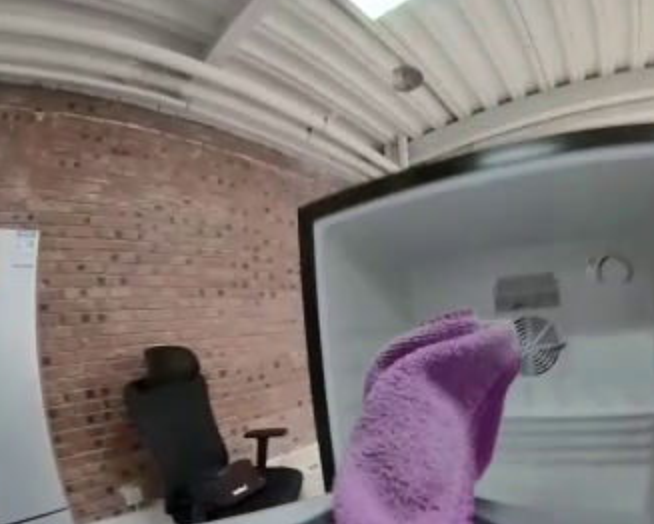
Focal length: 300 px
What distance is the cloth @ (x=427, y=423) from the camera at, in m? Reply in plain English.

It's roughly 0.074m from the lens.

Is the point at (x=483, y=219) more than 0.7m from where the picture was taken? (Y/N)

N

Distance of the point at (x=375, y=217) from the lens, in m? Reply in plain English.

Looks like 0.286m.

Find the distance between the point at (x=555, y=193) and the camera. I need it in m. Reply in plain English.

0.214m or so.

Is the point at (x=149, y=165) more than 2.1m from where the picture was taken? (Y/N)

N

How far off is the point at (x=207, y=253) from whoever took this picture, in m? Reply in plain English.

About 1.774m from the camera.

